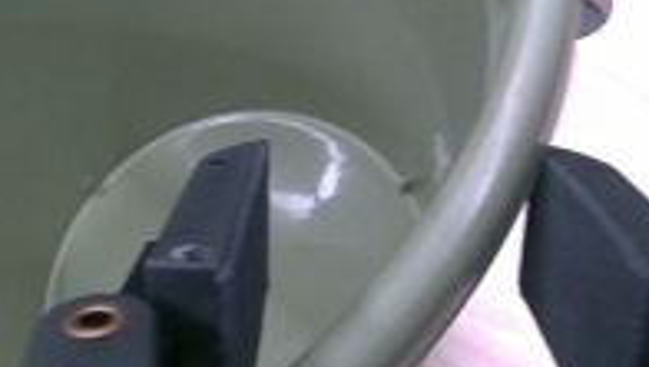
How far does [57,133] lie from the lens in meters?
0.223

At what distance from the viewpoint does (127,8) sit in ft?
0.709

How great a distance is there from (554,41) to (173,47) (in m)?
0.149

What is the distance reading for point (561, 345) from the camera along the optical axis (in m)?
0.087

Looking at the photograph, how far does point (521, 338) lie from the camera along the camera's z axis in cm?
27.9

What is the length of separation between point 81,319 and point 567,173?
0.188 feet

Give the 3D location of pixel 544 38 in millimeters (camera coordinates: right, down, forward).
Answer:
(30, -20, 96)

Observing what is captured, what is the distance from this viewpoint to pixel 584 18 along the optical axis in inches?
13.62

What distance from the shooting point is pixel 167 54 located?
0.222m

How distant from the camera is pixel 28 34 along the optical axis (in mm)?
213

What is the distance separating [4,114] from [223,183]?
156 mm

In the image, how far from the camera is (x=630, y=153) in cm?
30.7

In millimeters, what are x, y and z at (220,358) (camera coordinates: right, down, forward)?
(-10, 17, 72)

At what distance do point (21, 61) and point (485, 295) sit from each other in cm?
19.0

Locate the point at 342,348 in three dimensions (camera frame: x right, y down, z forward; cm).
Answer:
(0.2, 1.9, 8.2)

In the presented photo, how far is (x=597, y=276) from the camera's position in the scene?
78mm
